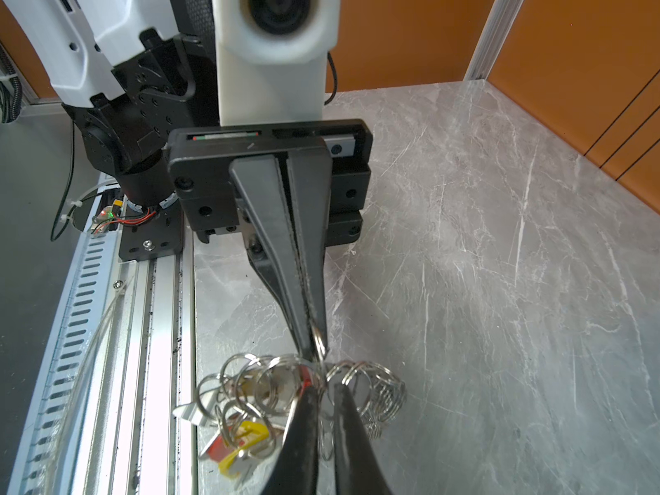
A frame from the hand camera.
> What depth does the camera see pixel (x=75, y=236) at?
347 millimetres
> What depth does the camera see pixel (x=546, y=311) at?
338 millimetres
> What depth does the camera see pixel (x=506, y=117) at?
602 millimetres
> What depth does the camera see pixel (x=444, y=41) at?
675 millimetres
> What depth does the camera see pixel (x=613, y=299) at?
356 millimetres
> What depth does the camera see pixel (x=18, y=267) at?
318 millimetres
